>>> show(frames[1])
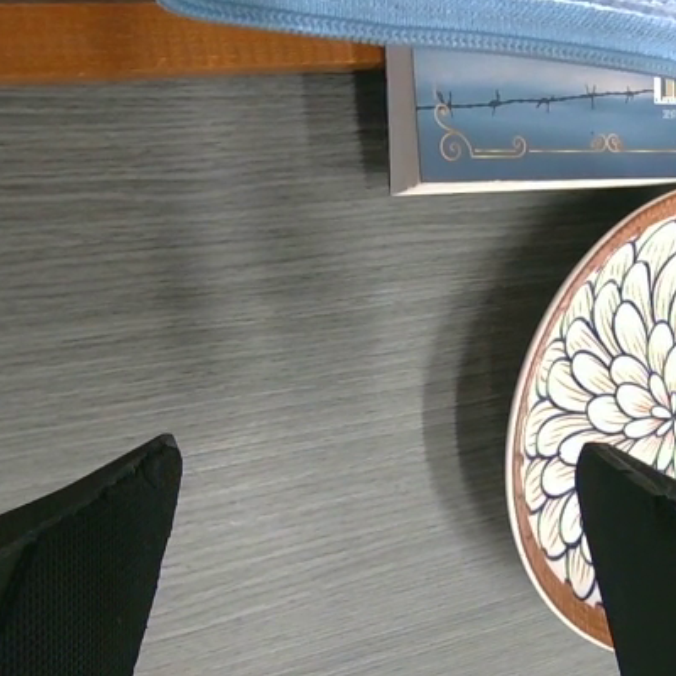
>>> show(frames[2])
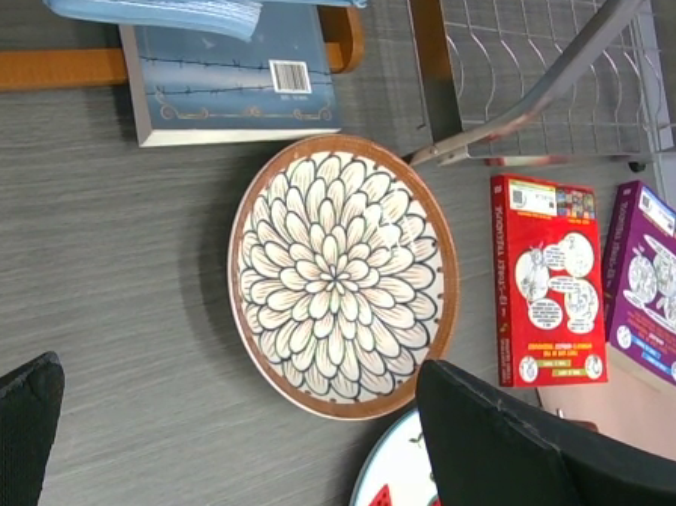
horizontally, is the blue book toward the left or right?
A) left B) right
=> A)
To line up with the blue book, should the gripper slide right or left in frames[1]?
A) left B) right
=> B)
